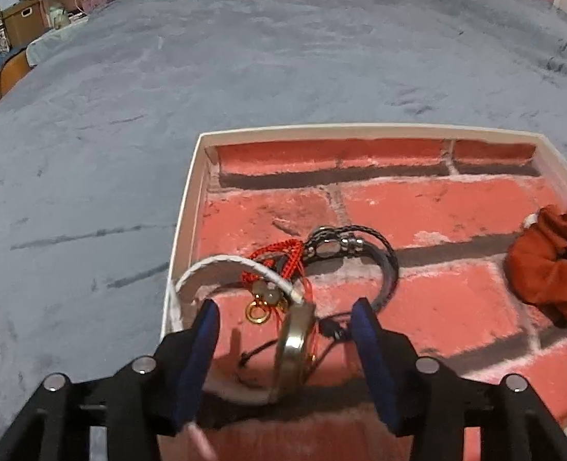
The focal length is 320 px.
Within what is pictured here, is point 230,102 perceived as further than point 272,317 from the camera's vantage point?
Yes

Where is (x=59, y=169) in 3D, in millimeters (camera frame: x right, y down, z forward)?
(-227, -60, 258)

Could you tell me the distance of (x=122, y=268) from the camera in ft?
0.617

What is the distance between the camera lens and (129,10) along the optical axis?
2.429ft

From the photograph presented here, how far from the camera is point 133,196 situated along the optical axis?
0.756 feet

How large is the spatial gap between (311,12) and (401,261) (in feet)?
2.116

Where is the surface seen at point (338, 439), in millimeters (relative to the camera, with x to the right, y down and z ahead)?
(26, 100, 126)

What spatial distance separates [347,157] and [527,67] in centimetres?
58.0

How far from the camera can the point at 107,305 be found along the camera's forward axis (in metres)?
0.171

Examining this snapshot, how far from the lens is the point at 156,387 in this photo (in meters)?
0.072

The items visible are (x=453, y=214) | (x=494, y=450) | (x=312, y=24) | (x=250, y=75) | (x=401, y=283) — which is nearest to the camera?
(x=494, y=450)

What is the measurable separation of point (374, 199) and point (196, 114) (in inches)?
7.93

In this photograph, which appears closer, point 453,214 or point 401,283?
point 401,283

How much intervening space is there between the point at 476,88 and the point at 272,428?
469 millimetres

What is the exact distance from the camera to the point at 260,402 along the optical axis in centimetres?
13.9

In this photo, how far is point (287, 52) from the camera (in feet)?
1.349

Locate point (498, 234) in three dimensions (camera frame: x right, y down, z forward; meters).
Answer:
(0.162, 0.005, 0.200)

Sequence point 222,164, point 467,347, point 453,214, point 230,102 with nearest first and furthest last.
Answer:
1. point 467,347
2. point 453,214
3. point 222,164
4. point 230,102

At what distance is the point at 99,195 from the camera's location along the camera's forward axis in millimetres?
233

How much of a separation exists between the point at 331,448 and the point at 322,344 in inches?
2.21

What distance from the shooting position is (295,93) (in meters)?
0.327

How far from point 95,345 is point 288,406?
0.376 ft

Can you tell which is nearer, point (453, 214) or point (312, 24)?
point (453, 214)
